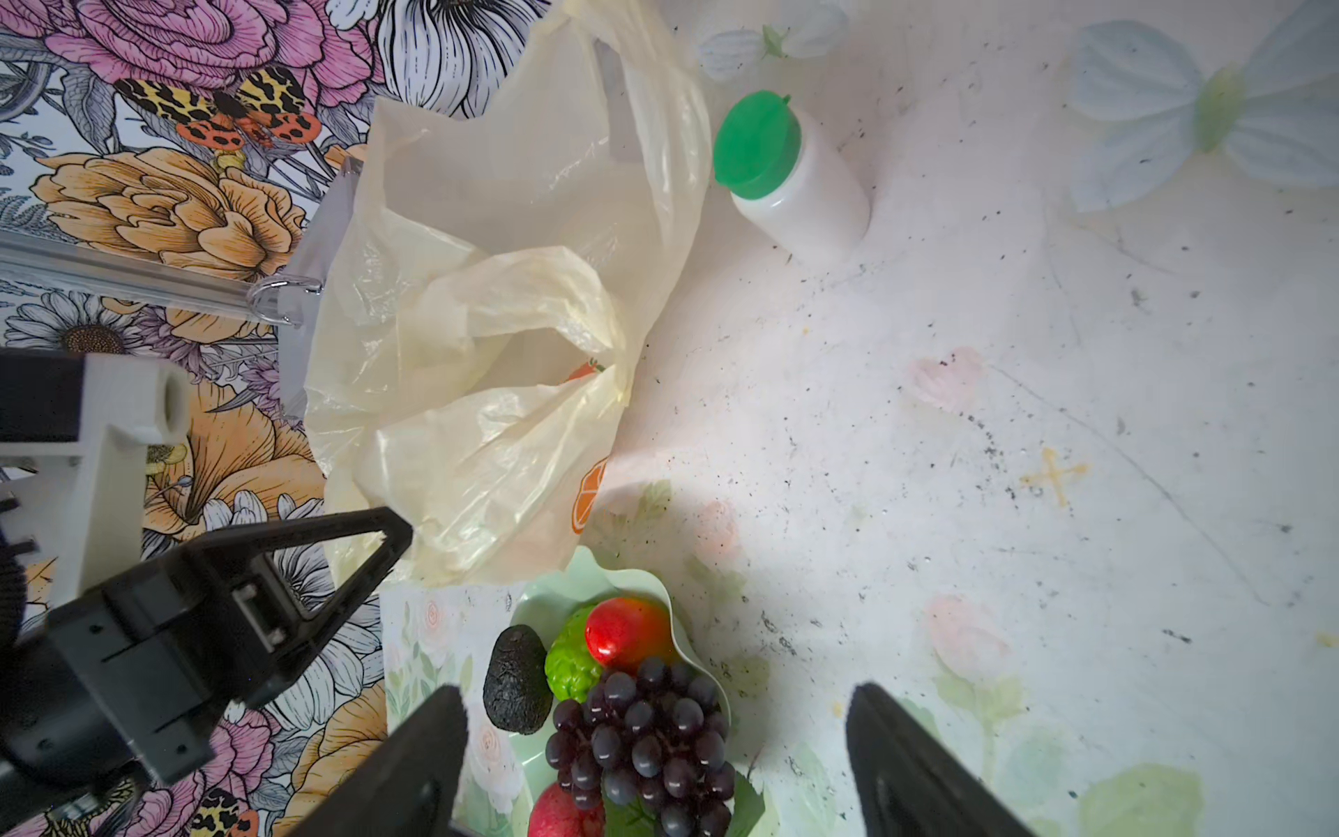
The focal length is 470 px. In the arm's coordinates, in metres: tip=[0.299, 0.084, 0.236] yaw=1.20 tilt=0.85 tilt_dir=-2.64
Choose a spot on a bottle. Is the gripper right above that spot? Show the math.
Bottle: pixel (790, 182)
Where the gripper would land: (911, 549)
Error right in the picture ≈ -0.029 m
Error up in the picture ≈ 0.171 m
Picture right, in the arm's axes = (cos(yaw), sin(yaw)) = (cos(1.20), sin(1.20)) = (0.362, 0.932)
Picture up, in the arm's axes = (-sin(yaw), cos(yaw)) = (-0.932, 0.362)
Move = error right × picture right + error up × picture up = -0.029 × (0.362, 0.932) + 0.171 × (-0.932, 0.362) = (-0.170, 0.035) m
New position = tip + move = (0.299, 0.084) + (-0.170, 0.035) = (0.129, 0.119) m
Distance to move = √((-0.170)² + 0.035²) = 0.174 m
Lined up (within 0.02 m)? 0.174 ≥ 0.02, so no
